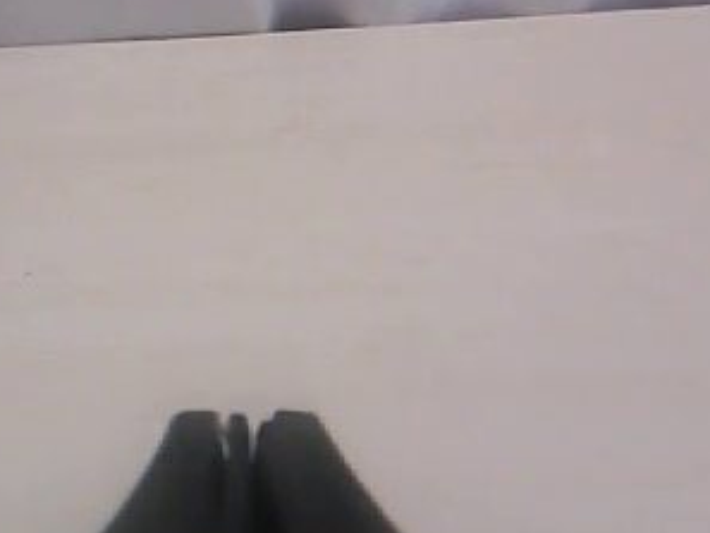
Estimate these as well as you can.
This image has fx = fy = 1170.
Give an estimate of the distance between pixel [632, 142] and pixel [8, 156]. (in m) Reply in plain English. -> Close to 0.298 m.
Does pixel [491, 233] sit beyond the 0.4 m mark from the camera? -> Yes
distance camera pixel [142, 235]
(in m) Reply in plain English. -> Looks like 0.498 m.
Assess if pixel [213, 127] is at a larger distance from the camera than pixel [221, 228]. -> Yes
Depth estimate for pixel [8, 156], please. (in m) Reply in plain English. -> 0.557 m, roughly.
